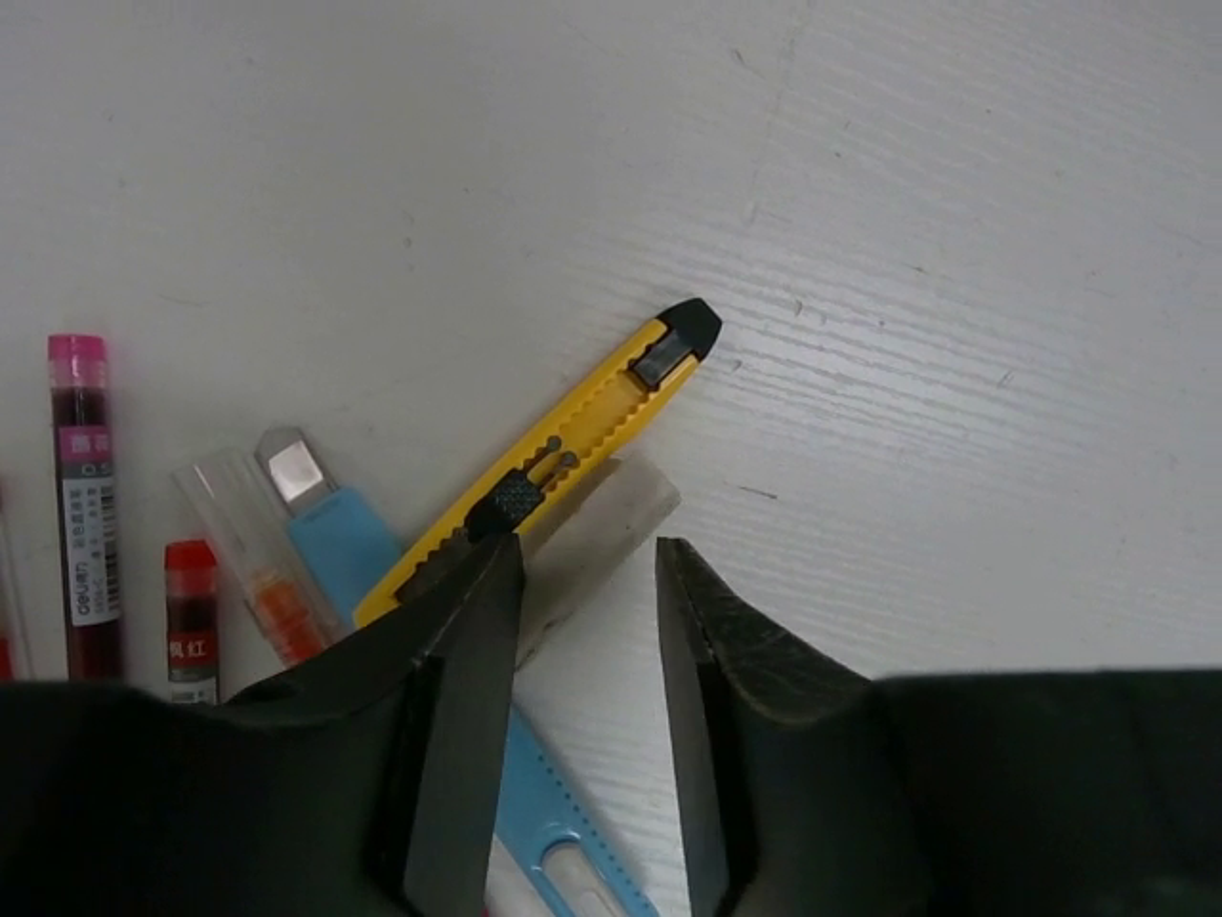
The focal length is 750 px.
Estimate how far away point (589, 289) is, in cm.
16.8
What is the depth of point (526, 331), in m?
0.167
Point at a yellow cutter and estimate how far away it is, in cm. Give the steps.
Pixel: (608, 409)
Endpoints: (515, 446), (562, 496)
Span in the image = sqrt((562 - 515)^2 + (496 - 446)^2) = 69 px
Physical span: about 1.5 cm
Distance = focal length * physical span / span in the image = 750 * 1.5 / 69 = 16.3 cm
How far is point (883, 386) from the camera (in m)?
0.178
